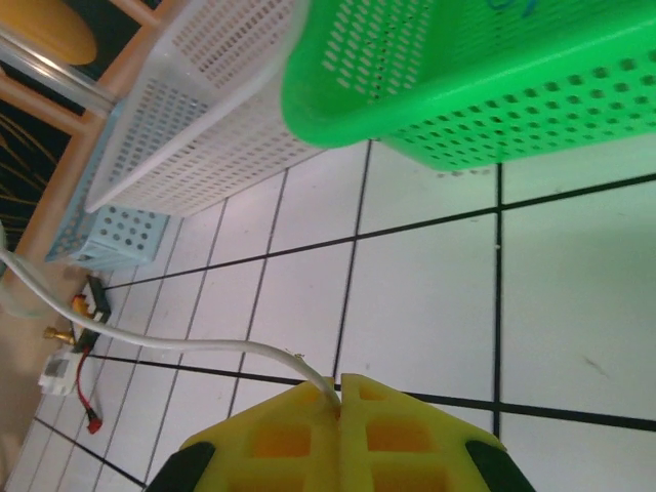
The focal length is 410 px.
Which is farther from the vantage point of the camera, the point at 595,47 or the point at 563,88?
the point at 563,88

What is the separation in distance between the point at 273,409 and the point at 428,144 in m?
0.162

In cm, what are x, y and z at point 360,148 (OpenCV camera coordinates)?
(2.6, -8.0, 31.8)

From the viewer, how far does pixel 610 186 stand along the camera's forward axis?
0.596ft

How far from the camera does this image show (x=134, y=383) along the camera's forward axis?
43.1 centimetres

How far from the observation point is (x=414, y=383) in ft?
0.691

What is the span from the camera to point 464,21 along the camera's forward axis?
282 millimetres

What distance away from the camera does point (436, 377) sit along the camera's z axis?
204mm

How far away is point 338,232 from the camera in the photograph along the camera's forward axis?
0.297 meters

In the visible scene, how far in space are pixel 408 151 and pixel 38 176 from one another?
77.6cm

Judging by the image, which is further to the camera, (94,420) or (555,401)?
(94,420)

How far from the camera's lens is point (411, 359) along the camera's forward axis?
0.217 meters

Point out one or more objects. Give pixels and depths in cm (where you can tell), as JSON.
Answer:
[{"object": "cable", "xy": [221, 345]}, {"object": "small black tray", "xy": [87, 308]}, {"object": "blue basket", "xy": [113, 231], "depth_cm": 48.9}]

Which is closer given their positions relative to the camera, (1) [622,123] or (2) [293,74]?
(1) [622,123]

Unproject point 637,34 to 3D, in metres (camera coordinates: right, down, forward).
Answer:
(0.076, -0.053, 0.098)

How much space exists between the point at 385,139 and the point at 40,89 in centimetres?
82.8

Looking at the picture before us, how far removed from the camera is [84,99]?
0.791 m

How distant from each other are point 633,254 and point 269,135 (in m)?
0.241
